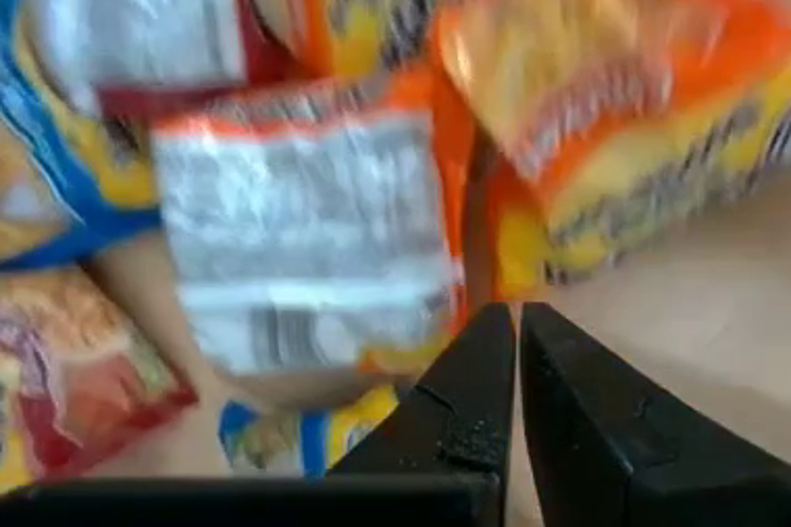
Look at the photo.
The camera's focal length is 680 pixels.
1. gripper to the blue-and-yellow noodle packet at pixel (x=53, y=178): go left or go right?
left
2. Suppose you drive the end effector forward by 0.1 meters. Would you still come up short of the blue-and-yellow noodle packet at pixel (x=53, y=178)?
yes
